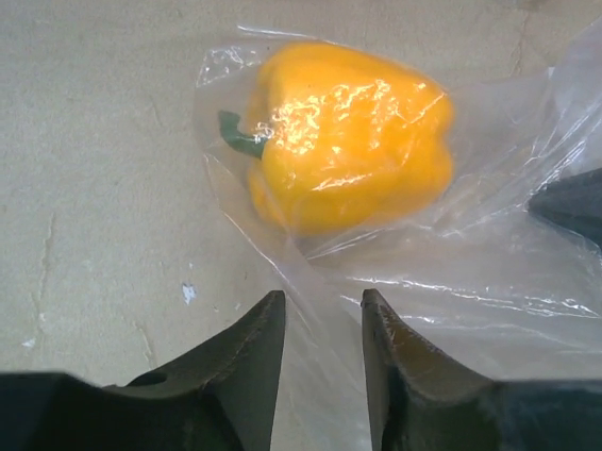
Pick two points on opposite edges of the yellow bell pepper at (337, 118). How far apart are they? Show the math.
Actual size ≈ 6.8 cm
Opposite edges: (337, 46), (337, 231)
Size in the image = 231 − 46 = 185 px
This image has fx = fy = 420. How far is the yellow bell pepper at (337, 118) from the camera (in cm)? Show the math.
Distance = focal length × actual size / size in the image = 420 × 6.8 / 185 = 15.4 cm
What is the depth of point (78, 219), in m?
0.175
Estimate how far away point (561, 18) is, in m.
0.254
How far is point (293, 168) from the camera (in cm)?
14.0
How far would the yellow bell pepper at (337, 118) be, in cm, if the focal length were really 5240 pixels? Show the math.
Distance = focal length × actual size / size in the image = 5240 × 6.8 / 185 = 192.6 cm
